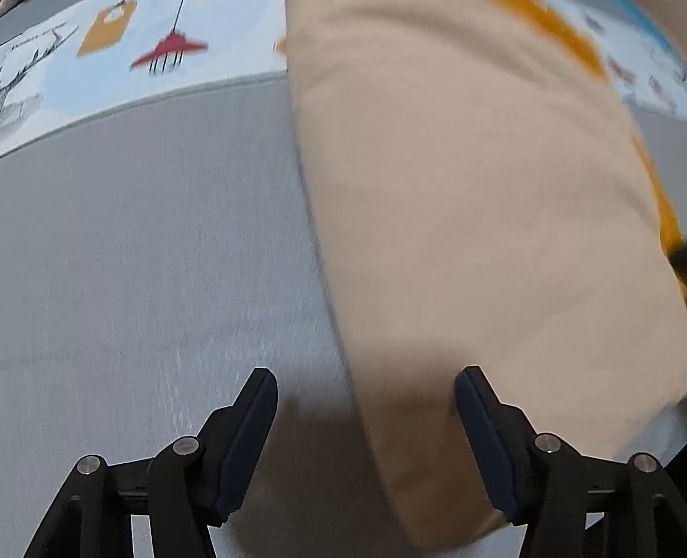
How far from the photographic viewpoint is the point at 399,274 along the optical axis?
0.432 feet

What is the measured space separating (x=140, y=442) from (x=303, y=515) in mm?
93

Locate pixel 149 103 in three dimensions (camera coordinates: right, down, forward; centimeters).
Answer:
(-15.7, -13.9, 22.9)

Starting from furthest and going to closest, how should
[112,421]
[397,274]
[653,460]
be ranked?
[112,421] → [397,274] → [653,460]

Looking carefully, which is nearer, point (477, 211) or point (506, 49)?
point (477, 211)

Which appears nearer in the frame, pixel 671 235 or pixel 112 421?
pixel 112 421

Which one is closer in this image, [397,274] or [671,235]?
[397,274]

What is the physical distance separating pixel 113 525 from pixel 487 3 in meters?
0.307

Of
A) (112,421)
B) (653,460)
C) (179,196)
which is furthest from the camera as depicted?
(179,196)

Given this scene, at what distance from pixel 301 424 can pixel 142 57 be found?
33.7 centimetres

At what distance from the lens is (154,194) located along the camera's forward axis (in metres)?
0.203

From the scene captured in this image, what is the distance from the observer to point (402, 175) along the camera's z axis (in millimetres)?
139

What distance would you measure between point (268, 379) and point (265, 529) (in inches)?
4.02

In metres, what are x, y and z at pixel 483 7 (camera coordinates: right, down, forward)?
(0.087, -0.179, 0.171)

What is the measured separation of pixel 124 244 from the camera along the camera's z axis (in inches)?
7.45

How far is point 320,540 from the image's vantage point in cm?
14.7

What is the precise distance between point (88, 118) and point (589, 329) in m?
0.372

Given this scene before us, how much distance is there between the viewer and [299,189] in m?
0.214

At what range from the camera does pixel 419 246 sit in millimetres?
133

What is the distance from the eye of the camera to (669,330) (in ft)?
0.475

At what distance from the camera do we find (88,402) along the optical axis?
156mm

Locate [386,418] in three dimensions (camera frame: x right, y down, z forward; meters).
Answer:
(0.015, 0.051, 0.123)

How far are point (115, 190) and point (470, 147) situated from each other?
217 millimetres
